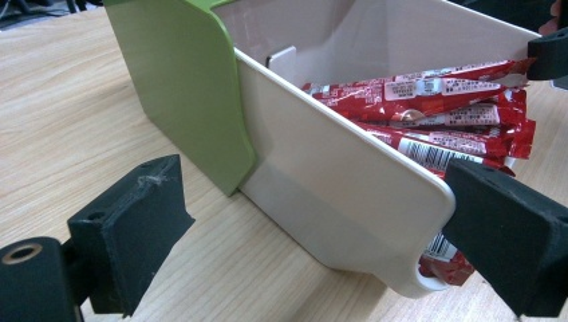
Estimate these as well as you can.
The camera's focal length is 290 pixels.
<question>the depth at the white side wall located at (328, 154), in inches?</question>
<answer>4</answer>
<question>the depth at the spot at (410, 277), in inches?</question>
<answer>4</answer>
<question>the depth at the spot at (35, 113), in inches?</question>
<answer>10</answer>
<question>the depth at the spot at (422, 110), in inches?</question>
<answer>6</answer>
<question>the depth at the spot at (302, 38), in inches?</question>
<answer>8</answer>
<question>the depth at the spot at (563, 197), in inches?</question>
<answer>9</answer>
